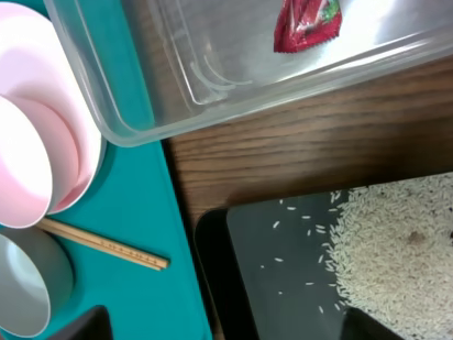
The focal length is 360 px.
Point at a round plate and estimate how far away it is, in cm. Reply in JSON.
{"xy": [6, 58], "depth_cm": 32.3}
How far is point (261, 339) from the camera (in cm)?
31.9
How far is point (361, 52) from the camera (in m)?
0.227
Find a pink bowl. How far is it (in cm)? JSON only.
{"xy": [13, 153], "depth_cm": 35.4}
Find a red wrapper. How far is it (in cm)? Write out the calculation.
Pixel: (309, 20)
Edge pixels: (276, 25), (340, 25)
Apparent size = 340 - 276 = 64 px
Physical size: about 3.9 cm
Distance from the camera = focal length * physical size / apparent size = 360 * 3.9 / 64 = 21.9 cm
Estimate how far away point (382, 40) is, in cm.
22.0
